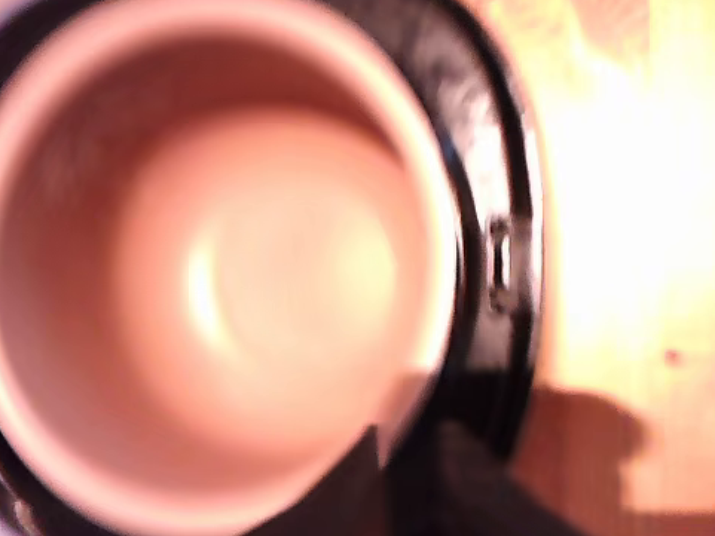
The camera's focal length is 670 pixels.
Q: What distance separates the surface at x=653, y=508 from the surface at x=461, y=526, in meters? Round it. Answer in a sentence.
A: A straight line from the surface at x=653, y=508 to the surface at x=461, y=526 would be 0.12 m long.
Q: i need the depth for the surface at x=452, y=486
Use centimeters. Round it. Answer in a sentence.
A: From the viewpoint of this photo, the surface at x=452, y=486 is 10 cm away.
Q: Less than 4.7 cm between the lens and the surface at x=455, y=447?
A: no
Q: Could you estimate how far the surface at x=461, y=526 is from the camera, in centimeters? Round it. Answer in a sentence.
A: Along the camera's viewing axis, the surface at x=461, y=526 is 10 cm out.
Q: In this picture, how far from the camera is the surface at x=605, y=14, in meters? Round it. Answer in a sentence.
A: The surface at x=605, y=14 has a depth from the camera of 0.20 m.
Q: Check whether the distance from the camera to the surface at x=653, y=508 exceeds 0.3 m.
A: no
